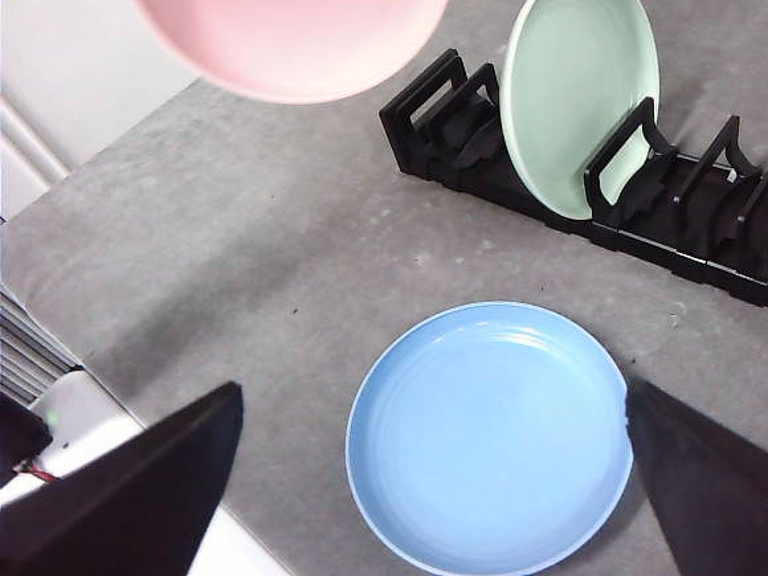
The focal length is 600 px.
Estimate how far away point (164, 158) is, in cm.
79.2
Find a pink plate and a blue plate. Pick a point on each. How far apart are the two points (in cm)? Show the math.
Pink plate: pixel (285, 7), depth ~ 37.4 cm
Blue plate: pixel (491, 429), depth ~ 42.5 cm
Offset across the image ~ 30.9 cm
Depth offset = 42.5 - 37.4 = 5.1 cm
Straight-line distance = sqrt(offset across the image**2 + depth offset**2) = sqrt(30.9**2 + 5.1**2) = 31.3 cm
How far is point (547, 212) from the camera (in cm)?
53.4
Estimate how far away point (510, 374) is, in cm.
44.9
